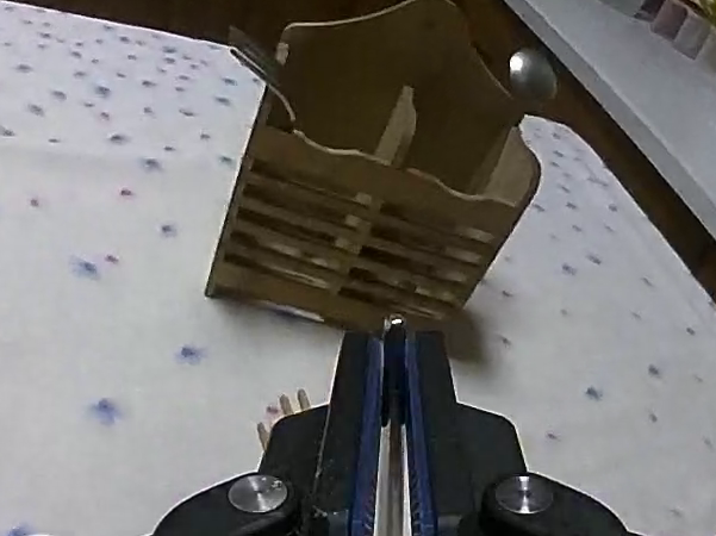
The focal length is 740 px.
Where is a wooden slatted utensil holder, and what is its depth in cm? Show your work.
Position in the image: (379, 205)
Edge pixels: (246, 149), (540, 175)
Apparent size = sqrt((540 - 246)^2 + (175 - 149)^2) = 295 px
True size: about 15.1 cm
Distance = focal length * true size / apparent size = 740 * 15.1 / 295 = 37.9 cm
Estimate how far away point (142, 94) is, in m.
0.538
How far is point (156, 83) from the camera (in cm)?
55.7
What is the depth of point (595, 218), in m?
0.658
